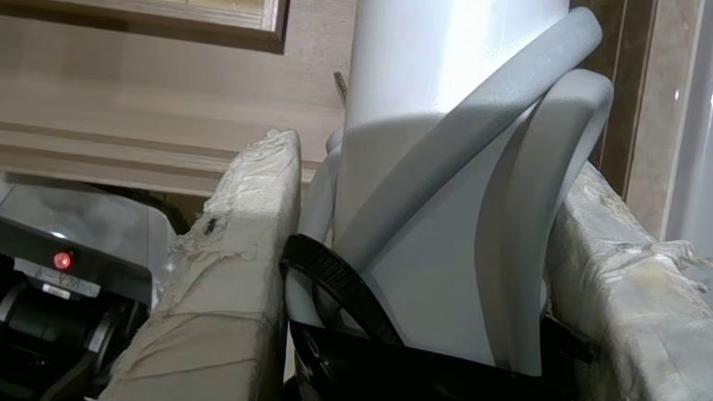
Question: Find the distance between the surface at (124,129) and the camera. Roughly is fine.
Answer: 0.85 m.

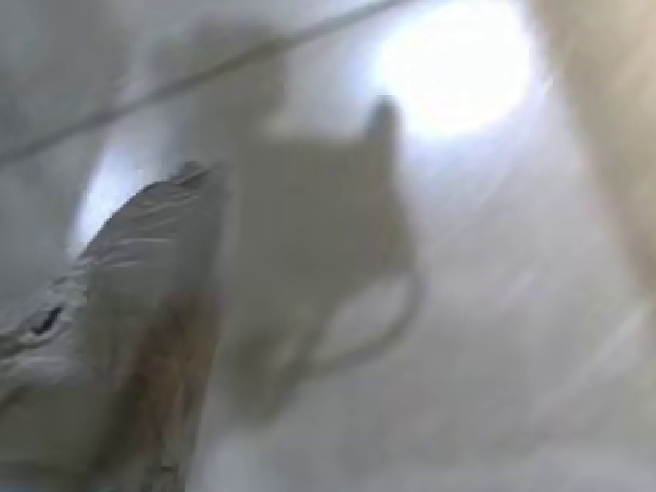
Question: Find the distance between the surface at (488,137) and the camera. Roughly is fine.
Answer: 0.63 m.

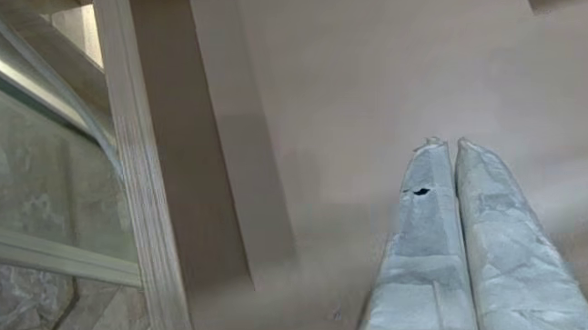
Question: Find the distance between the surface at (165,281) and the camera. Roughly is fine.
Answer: 0.26 m.

